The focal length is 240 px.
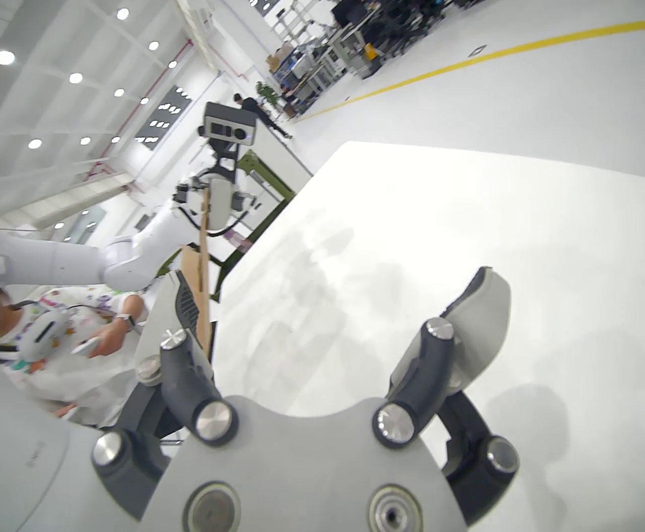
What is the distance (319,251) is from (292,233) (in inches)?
6.69

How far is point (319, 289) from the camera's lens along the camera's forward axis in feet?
1.272

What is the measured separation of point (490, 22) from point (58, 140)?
7.107 meters

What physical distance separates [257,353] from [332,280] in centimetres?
18.7

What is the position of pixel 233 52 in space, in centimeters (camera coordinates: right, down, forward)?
(-198.4, -487.1, 553.7)

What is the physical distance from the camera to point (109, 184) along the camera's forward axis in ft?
17.424

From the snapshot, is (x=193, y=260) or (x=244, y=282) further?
(x=244, y=282)

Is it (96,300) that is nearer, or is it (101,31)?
(96,300)

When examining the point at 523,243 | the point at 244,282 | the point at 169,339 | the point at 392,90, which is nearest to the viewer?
the point at 169,339

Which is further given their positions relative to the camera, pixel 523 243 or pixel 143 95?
pixel 143 95

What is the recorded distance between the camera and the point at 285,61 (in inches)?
181.36

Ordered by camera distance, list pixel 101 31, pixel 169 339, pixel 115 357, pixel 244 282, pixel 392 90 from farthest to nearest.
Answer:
pixel 101 31 → pixel 392 90 → pixel 115 357 → pixel 244 282 → pixel 169 339

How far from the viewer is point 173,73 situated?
5742 mm

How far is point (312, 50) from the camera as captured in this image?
4186mm

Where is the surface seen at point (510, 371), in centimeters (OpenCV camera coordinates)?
(14.1, 8.5, 16.0)

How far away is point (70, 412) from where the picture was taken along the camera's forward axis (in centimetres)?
62.4

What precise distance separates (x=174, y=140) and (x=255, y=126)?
690.7 cm

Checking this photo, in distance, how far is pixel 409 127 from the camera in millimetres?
1876

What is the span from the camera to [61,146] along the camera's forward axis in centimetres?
443.6

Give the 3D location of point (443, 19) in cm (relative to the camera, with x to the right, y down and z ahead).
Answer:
(178.0, -321.9, 298.8)

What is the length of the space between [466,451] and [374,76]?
4482 mm

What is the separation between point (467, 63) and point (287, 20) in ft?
15.048

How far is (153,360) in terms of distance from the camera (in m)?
0.078
